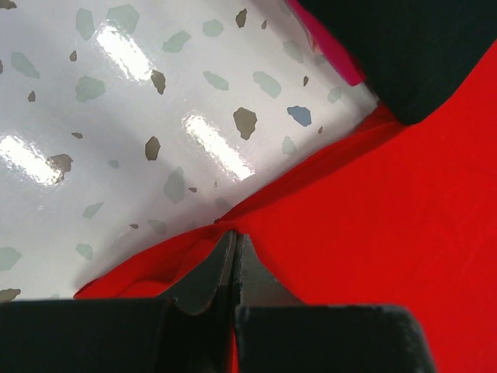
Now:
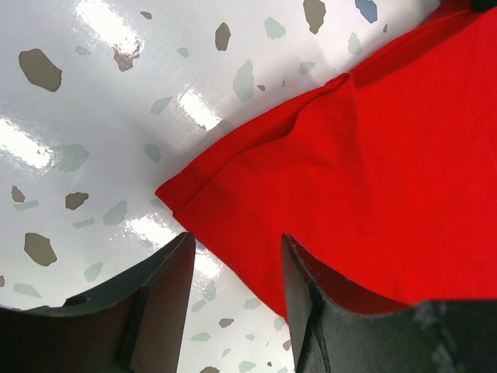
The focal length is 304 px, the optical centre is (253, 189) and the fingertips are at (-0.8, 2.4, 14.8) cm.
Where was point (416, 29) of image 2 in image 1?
[346, 138]
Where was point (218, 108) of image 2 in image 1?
[149, 209]
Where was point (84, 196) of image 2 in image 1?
[16, 291]
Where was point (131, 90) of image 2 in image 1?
[63, 198]
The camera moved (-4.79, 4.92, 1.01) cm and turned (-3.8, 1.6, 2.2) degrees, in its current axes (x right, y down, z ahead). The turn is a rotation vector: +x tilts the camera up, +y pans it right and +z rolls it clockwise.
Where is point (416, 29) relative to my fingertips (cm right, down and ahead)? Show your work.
Same point in image 1: (346, 138)
Lens distortion: small
Corrected for the turn = (346, 138) rotated by (3.8, -1.6, -2.2) degrees = (336, 114)
Shift in y = 114 - 29 = 85 px
Pixels from centre = 114 - 189 = -75 px
Depth = (focal length * move down - pixels from centre * move ahead) / shift = (304 * 4.92 - (-75) * 1.01) / 85 = (1495.68 - (-75.75)) / 85 = 1571.43 / 85 = 18.5 cm
Right of the camera: about 10.0 cm
Down from the camera: about -9.8 cm
From the fingertips = (right, down, depth) - fingertips = (10.0, -9.8, 18.5) - (-0.8, 2.4, 14.8) = (10.8, -12.2, 3.7) cm
Would the fingertips close on that exact spot? no
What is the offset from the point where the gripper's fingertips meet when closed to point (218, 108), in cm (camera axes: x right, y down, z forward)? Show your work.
Same point in image 1: (149, 209)
Lens distortion: small
Corrected for the turn = (149, 209) rotated by (3.8, -1.6, -2.2) degrees = (140, 193)
Shift in y = 193 - 108 = 85 px
Pixels from centre = 193 - 189 = 4 px
Depth = (focal length * move down - pixels from centre * move ahead) / shift = (304 * 4.92 - 4 * 1.01) / 85 = (1495.68 - 4.04) / 85 = 1491.64 / 85 = 17.5 cm
Right of the camera = (x - centre x) * depth / focal length = (218 - 253) * 17.5 / 304 = -2.0 cm
Down from the camera = (y - centre y) * depth / focal length = (108 - 189) * 17.5 / 304 = -4.7 cm
From the fingertips = (right, down, depth) - fingertips = (-2.0, -4.7, 17.5) - (-0.8, 2.4, 14.8) = (-1.2, -7.1, 2.7) cm
Would the fingertips close on that exact spot? no
